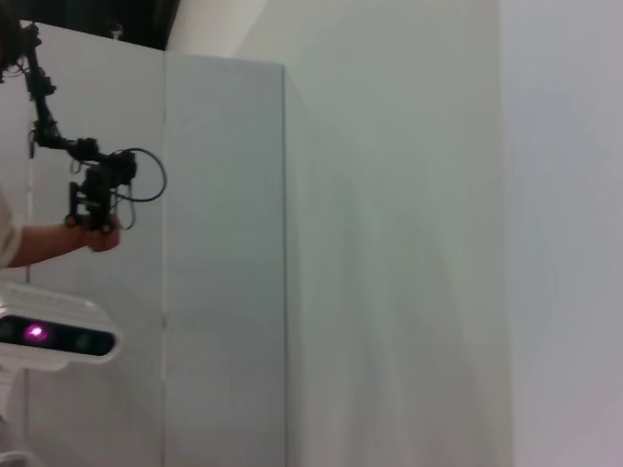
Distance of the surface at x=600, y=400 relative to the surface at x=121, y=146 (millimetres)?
1569 millimetres
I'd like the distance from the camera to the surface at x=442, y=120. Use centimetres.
116.6 centimetres
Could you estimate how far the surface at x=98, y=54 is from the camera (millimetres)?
1879 millimetres
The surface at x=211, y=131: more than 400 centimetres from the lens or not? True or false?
false
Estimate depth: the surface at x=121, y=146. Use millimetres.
1875 millimetres
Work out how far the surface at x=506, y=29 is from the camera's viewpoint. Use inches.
28.7 inches
